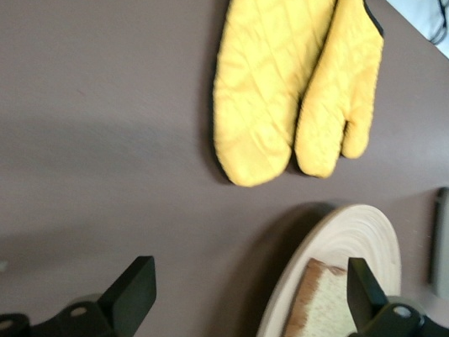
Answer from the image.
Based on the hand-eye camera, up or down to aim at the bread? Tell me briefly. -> Down, as the camera sees it.
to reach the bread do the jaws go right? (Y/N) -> Y
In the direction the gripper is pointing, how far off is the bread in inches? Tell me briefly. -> About 6.1 inches along the axis.
